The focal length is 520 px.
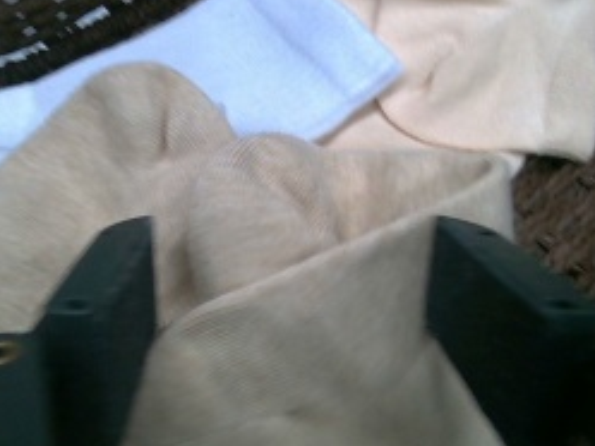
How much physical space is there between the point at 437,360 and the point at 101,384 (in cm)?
6.2

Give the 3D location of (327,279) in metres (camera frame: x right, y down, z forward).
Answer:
(0.005, 0.010, 0.091)

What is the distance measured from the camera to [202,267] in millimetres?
91

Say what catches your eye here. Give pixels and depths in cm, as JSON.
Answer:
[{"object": "peach sock", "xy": [497, 34], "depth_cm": 17.4}, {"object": "white sock", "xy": [257, 58], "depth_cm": 17.3}, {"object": "tan sock", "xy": [29, 214], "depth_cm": 11.3}]

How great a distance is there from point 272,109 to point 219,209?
8.1cm

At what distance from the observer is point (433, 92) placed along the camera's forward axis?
17.1 cm

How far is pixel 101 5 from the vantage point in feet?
0.578

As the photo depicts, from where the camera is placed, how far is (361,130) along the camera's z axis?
170mm

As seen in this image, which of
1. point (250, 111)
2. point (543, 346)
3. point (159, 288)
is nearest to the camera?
point (543, 346)

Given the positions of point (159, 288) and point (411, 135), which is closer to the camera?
point (159, 288)

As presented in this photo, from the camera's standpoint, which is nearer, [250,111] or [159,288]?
[159,288]

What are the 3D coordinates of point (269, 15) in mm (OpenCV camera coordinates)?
(-10, -71, 178)

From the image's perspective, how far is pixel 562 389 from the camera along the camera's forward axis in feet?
0.236

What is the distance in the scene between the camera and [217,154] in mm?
104

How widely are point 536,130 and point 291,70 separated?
0.078 meters

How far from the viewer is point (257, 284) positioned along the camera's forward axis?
0.086m

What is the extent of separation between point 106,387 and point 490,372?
5.6 centimetres

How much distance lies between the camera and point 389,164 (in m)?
0.116
